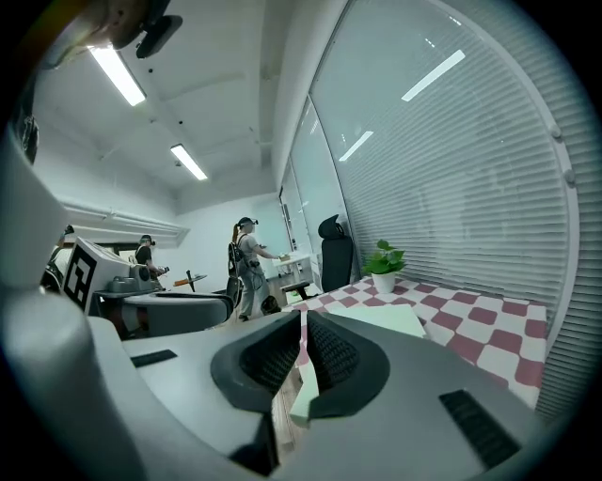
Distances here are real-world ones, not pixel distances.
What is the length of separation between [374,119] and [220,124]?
290.4cm

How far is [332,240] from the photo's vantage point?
117.8 cm

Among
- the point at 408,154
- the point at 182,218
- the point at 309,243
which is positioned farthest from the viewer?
the point at 182,218

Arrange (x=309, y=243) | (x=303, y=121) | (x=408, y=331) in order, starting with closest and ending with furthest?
(x=408, y=331)
(x=303, y=121)
(x=309, y=243)

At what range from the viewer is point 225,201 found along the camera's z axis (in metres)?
3.759

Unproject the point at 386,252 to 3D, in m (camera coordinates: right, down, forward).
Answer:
(0.378, 0.051, 0.591)

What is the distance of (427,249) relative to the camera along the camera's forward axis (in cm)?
50.6

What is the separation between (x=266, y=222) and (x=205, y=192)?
2108 mm

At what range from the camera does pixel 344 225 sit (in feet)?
3.678

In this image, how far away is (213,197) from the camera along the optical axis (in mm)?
3687

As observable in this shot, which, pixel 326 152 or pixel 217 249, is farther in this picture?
pixel 217 249

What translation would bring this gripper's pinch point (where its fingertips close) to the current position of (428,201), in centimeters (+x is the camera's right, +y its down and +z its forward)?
(51.8, -21.4, 35.1)

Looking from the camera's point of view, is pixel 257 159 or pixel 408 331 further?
pixel 257 159

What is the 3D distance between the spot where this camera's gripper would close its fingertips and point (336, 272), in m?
1.030

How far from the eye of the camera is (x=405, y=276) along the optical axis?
0.644 metres

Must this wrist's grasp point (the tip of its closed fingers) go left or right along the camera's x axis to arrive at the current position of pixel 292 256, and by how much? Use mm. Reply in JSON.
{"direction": "left", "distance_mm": 180}

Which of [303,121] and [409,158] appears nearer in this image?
[409,158]

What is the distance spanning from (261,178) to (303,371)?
14.697ft

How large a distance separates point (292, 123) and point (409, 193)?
1.791 meters

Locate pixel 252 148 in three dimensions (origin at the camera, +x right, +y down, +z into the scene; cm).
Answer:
(-125.9, -231.3, 309.2)

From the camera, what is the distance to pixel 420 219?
0.512m

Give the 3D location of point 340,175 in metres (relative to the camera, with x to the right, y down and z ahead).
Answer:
(0.284, -0.504, 1.012)

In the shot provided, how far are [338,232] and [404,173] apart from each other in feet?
1.946

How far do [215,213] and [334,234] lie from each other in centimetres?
386.9

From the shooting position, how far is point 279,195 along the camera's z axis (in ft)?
12.920

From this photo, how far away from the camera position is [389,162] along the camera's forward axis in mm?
582

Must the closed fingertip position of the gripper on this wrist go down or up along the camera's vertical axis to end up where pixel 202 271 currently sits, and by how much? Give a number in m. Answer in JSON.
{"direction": "down", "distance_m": 0.841}
